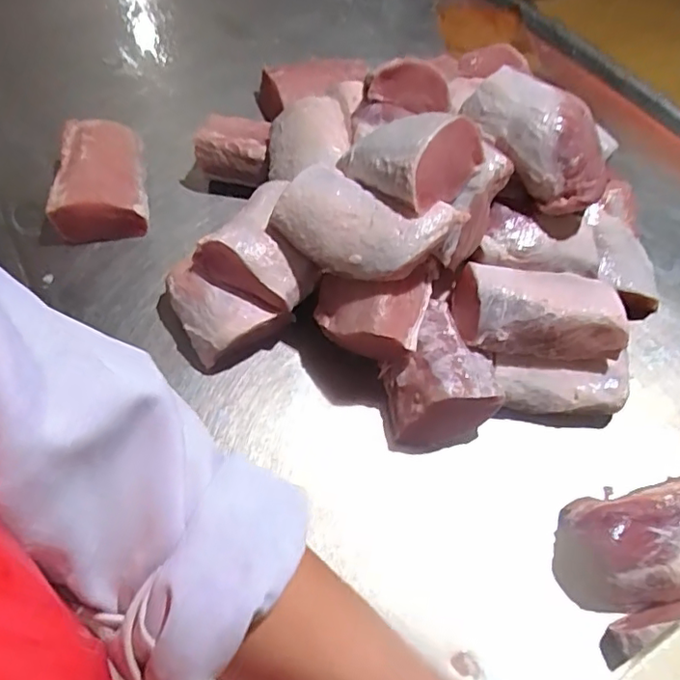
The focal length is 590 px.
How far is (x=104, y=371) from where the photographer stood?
0.283 metres

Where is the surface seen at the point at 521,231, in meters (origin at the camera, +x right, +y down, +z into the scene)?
(0.223, -0.133, 0.719)

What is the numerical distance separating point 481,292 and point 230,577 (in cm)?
45.4

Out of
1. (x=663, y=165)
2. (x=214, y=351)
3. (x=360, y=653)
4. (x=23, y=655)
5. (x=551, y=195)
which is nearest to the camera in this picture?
(x=23, y=655)

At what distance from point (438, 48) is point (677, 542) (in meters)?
1.224

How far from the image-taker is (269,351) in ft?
2.312

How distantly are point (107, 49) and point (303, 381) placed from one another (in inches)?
31.95

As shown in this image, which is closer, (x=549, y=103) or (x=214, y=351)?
(x=214, y=351)

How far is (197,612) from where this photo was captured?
268mm

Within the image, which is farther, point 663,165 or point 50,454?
point 663,165

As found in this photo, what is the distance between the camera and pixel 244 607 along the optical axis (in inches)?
10.73

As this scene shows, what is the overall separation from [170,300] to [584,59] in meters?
1.398

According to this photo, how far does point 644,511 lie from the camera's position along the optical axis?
57.4 centimetres

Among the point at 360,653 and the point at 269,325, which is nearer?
the point at 360,653

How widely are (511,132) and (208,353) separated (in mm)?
458

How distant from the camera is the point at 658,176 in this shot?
101.7 cm

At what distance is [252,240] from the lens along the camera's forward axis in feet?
2.187

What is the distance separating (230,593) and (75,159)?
690 mm

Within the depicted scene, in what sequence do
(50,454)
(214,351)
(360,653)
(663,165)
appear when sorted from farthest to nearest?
1. (663,165)
2. (214,351)
3. (360,653)
4. (50,454)

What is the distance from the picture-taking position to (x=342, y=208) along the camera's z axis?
0.643m

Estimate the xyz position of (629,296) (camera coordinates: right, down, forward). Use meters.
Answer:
(0.388, -0.058, 0.787)

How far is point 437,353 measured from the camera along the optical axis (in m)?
0.637

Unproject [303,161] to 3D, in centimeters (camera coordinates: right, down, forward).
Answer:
(-4.5, -21.7, 71.5)
